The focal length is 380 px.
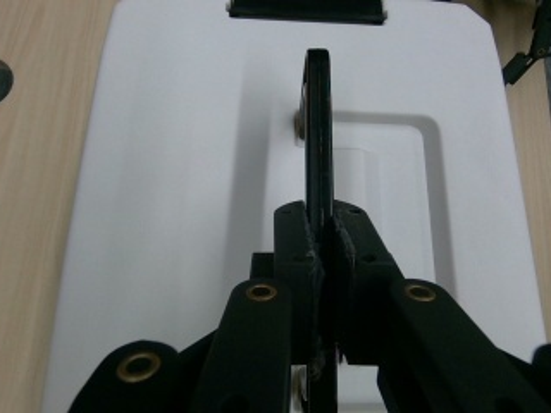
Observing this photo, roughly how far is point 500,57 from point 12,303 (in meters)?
0.480

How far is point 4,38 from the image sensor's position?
0.342m

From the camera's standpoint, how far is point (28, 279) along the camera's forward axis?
0.959 ft

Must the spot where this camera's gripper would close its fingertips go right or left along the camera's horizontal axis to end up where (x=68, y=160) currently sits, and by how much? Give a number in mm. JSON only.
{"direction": "left", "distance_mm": 187}

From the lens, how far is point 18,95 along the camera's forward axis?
12.97 inches

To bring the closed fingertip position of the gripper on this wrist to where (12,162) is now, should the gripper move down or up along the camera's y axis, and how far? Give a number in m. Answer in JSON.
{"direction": "up", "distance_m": 0.044}

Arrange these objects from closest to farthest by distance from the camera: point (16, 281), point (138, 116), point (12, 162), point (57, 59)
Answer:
point (138, 116) → point (16, 281) → point (12, 162) → point (57, 59)

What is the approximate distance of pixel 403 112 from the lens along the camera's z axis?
15.5 cm

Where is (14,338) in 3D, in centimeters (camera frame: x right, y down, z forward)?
(-19.5, 9.9, 28.2)

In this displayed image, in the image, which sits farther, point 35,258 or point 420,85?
point 35,258

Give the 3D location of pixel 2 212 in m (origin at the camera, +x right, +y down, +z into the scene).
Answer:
(-0.220, 0.005, 0.304)

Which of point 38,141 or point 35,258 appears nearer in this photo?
point 35,258

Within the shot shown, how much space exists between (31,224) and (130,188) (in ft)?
0.741

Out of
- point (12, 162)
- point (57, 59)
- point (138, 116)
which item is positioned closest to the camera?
point (138, 116)

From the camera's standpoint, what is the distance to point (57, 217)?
0.305 meters

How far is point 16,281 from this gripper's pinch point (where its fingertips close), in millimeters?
282

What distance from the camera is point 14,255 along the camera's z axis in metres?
0.296

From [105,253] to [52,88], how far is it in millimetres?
281

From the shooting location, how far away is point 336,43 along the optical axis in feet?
0.539

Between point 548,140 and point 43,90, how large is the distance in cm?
46.2

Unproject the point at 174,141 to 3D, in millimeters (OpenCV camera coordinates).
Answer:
(-37, -24, 140)

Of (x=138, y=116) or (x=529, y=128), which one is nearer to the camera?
(x=138, y=116)

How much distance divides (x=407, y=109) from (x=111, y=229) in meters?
0.124

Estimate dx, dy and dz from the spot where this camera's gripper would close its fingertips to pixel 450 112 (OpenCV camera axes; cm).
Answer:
(6.2, -4.8, 4.4)

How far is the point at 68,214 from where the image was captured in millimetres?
307

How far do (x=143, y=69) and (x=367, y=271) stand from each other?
0.125 metres

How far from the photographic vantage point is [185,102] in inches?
5.81
